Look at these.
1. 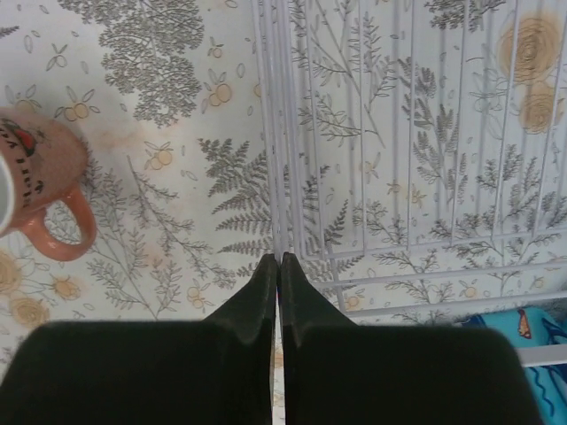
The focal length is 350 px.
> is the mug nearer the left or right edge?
Left
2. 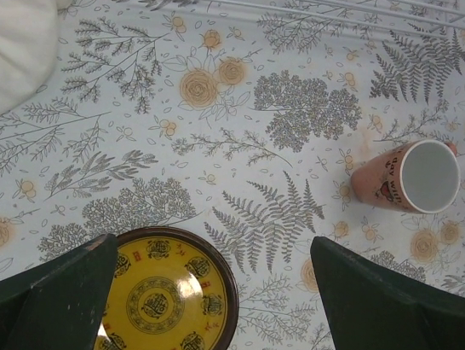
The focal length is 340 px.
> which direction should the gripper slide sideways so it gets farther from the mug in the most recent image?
Left
